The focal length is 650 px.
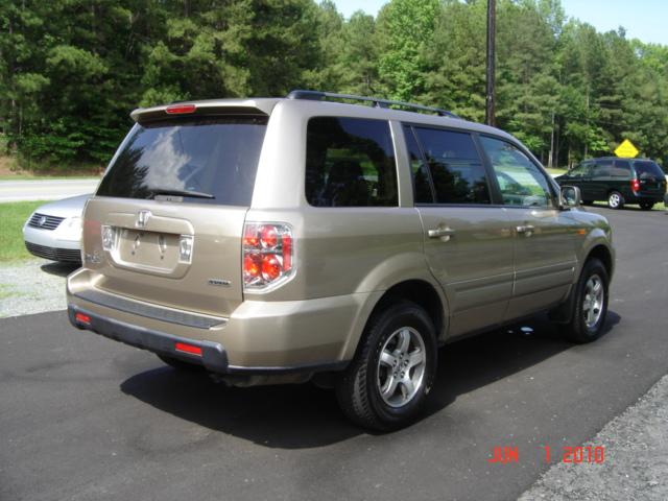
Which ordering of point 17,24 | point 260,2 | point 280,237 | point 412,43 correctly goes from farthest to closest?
point 412,43 > point 260,2 > point 17,24 > point 280,237

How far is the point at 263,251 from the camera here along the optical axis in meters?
3.22

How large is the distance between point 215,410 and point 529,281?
254 centimetres

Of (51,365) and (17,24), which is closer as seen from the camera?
(51,365)

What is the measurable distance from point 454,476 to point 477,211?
73.1 inches

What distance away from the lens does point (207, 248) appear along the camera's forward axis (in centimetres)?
334

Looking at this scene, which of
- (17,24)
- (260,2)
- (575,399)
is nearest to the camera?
(575,399)

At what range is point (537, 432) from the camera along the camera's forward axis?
12.8ft

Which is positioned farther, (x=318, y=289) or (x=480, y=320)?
(x=480, y=320)

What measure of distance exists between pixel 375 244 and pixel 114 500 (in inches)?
72.4

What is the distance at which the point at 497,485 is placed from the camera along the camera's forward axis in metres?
3.25

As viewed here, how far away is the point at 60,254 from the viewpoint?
8211mm

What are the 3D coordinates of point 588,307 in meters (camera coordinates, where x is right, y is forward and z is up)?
(2.35, 6.00, -0.53)

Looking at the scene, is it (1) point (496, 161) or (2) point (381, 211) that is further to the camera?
(1) point (496, 161)

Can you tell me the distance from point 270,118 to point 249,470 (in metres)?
1.84

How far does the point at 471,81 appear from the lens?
6141cm

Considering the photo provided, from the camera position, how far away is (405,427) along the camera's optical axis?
3.97 meters

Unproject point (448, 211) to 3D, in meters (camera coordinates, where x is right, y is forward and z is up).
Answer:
(0.74, 4.21, 0.25)

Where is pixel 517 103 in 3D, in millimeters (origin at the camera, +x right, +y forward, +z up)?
(18934, 67000, 15158)

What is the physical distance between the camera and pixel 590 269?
591 cm

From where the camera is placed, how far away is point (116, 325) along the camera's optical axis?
12.1ft

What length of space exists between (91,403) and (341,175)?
225 centimetres

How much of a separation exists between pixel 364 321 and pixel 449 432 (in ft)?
3.10
